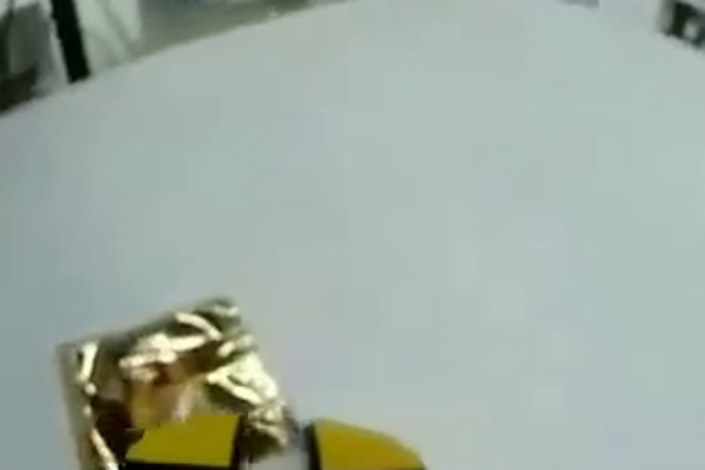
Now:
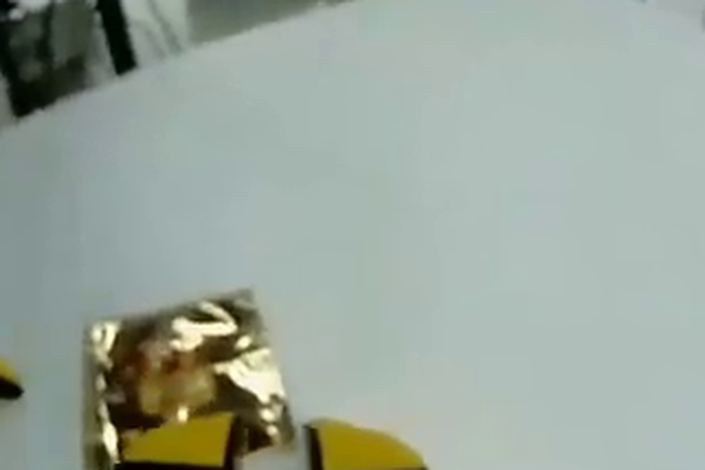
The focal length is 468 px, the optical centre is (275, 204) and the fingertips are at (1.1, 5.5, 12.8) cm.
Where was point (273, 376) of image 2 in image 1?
[264, 379]
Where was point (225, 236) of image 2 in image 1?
[192, 242]
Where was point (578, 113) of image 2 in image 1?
[531, 114]
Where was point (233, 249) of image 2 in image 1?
[202, 255]
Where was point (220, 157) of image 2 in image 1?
[177, 160]
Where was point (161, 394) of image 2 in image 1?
[151, 409]
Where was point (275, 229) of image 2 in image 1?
[241, 234]
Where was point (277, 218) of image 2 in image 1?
[242, 222]
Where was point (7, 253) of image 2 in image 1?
out of view
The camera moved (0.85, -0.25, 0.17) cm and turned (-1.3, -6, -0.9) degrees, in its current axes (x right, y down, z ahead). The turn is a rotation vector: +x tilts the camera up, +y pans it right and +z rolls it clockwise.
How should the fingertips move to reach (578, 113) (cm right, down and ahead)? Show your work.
In image 1: (531, 114)
Lens distortion: too large to triangulate
Estimated depth ≈ 25.1 cm
Right of the camera ≈ 19.5 cm
Down from the camera ≈ -5.9 cm
From the fingertips = (right, down, depth) - fingertips = (19.5, -5.9, 25.1) - (1.1, 5.5, 12.8) = (18.4, -11.4, 12.3) cm
Between the fingers? no
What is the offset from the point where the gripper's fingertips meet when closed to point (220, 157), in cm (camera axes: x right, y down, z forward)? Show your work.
In image 1: (177, 160)
Lens distortion: too large to triangulate
Estimated depth ≈ 24.4 cm
Right of the camera = (x - centre x) * depth / focal length = (220 - 275) * 24.4 / 468 = -2.9 cm
Down from the camera = (y - centre y) * depth / focal length = (157 - 204) * 24.4 / 468 = -2.5 cm
From the fingertips = (right, down, depth) - fingertips = (-2.9, -2.5, 24.4) - (1.1, 5.5, 12.8) = (-4.0, -8.0, 11.6) cm
Between the fingers? no
